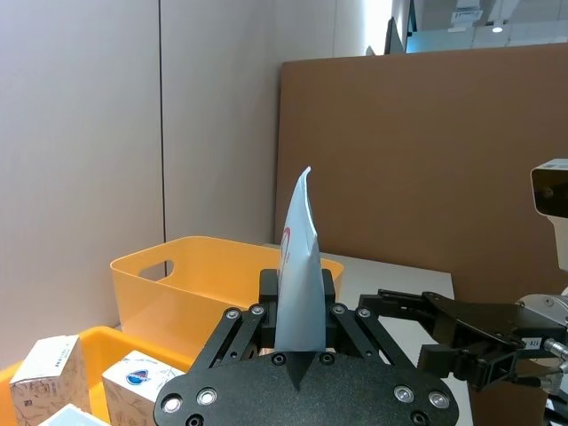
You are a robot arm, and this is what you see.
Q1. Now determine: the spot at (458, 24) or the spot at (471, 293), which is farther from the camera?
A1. the spot at (458, 24)

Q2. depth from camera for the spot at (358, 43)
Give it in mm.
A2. about 1664 mm

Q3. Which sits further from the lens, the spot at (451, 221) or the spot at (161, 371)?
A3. the spot at (451, 221)

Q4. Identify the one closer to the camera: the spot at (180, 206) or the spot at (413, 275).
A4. the spot at (180, 206)

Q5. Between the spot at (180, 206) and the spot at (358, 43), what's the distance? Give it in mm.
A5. about 1403 mm

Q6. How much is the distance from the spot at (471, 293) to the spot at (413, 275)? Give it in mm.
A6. about 145 mm

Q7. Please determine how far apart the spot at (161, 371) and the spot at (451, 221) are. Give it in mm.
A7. about 740 mm

